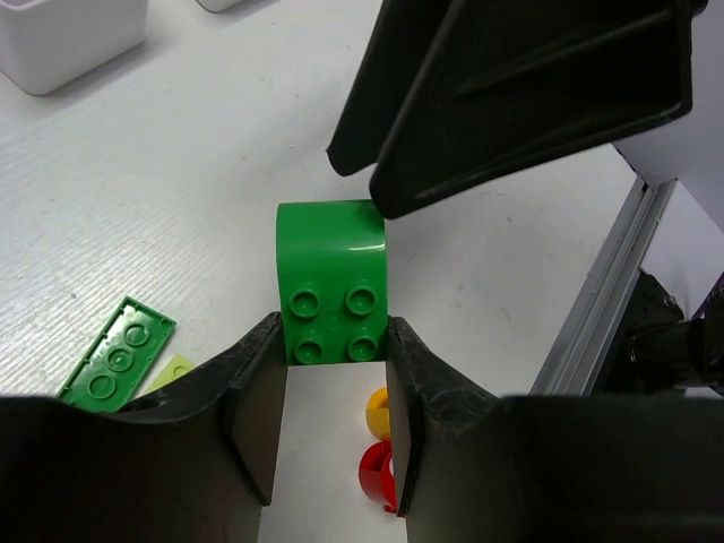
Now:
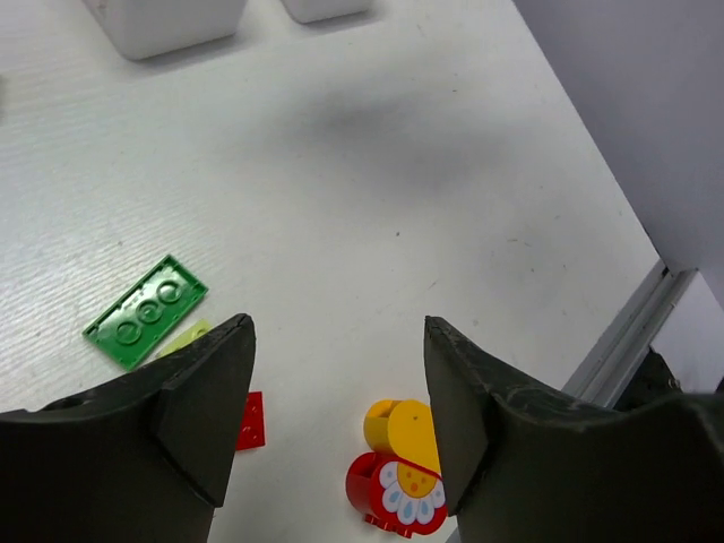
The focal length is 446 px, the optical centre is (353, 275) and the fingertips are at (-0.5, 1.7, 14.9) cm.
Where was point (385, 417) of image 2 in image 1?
[384, 408]
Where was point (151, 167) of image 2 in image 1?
[87, 208]
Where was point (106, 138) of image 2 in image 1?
[31, 188]
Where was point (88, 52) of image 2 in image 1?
out of view
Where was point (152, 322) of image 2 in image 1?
[125, 370]
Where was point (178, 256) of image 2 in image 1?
[137, 294]
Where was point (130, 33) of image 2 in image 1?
[27, 68]
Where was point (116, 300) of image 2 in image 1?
[83, 355]
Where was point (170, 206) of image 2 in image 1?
[117, 244]
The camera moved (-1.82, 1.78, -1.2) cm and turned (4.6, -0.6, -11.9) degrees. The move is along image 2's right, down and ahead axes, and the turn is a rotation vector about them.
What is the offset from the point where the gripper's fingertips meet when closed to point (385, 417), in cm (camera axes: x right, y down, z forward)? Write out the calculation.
Same point in image 1: (384, 408)
Lens distortion: small
Corrected for the turn = (384, 408) rotated by (-4.6, 0.6, 11.9) degrees = (357, 452)
Disparity in y = 452 - 417 = 35 px
Pixels from centre = 452 - 275 = 177 px
Depth = (focal length * move down - pixels from centre * move ahead) / disparity = (446 * 1.78 - 177 * (-1.2)) / 35 = (793.88 - (-212.4)) / 35 = 1006.28 / 35 = 28.8 cm
Right of the camera = (x - centre x) * depth / focal length = (385 - 353) * 28.8 / 446 = 2.1 cm
Down from the camera = (y - centre y) * depth / focal length = (417 - 275) * 28.8 / 446 = 9.2 cm
From the fingertips = (right, down, depth) - fingertips = (2.1, 9.2, 28.8) - (-0.5, 1.7, 14.9) = (2.6, 7.5, 13.9) cm
Would the fingertips close on that exact spot? no
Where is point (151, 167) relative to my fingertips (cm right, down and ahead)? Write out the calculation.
Same point in image 1: (87, 208)
Lens distortion: small
Corrected for the turn = (87, 208) rotated by (-4.6, 0.6, 11.9) degrees = (112, 193)
Disparity in x = 112 - 151 = -39 px
Pixels from centre = 112 - 353 = -241 px
Depth = (focal length * move right - pixels from centre * move ahead) / disparity = (446 * (-1.82) - (-241) * (-1.2)) / (-39) = (-811.72 - 289.2) / (-39) = -1100.92 / (-39) = 28.2 cm
Right of the camera = (x - centre x) * depth / focal length = (151 - 353) * 28.2 / 446 = -12.8 cm
Down from the camera = (y - centre y) * depth / focal length = (167 - 275) * 28.2 / 446 = -6.8 cm
From the fingertips = (right, down, depth) - fingertips = (-12.8, -6.8, 28.2) - (-0.5, 1.7, 14.9) = (-12.3, -8.5, 13.3) cm
Would the fingertips close on that exact spot? no
